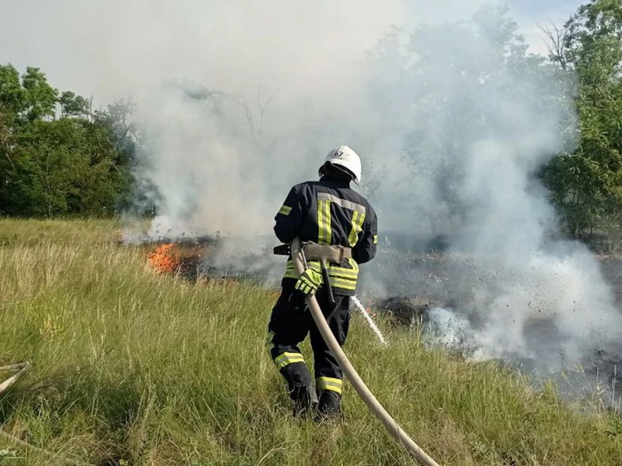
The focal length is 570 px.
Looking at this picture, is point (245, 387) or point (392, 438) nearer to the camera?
point (392, 438)

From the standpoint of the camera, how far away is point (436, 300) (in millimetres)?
7808

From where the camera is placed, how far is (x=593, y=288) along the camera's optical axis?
7640 millimetres

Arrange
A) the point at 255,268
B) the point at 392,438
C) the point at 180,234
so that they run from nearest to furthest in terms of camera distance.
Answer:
the point at 392,438 → the point at 255,268 → the point at 180,234

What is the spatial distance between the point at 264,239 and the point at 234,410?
8630 millimetres

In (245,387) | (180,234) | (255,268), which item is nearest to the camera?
(245,387)

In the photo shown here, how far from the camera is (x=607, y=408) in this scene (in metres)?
4.22

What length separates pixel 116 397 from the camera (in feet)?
12.0

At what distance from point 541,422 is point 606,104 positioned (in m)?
12.1

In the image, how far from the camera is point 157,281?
280 inches

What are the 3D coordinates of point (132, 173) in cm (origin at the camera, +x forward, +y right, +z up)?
(2139, -668, 225)

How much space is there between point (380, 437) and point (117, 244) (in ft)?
29.9

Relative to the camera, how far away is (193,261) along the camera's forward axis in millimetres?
10143

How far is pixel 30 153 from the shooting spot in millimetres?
26547

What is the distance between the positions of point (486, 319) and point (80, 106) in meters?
31.8

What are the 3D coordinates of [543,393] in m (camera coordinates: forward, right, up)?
(3.92, 1.63, -1.12)

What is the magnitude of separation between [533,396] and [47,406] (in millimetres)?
3187

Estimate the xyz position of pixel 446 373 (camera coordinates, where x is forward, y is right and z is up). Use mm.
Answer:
(4245, 1023, -1062)

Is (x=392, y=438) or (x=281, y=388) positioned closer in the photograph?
(x=392, y=438)

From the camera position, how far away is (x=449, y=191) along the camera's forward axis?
1078 cm

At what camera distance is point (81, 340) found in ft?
15.0

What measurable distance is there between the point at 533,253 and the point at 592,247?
2.15 meters

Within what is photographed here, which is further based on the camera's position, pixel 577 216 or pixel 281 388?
pixel 577 216
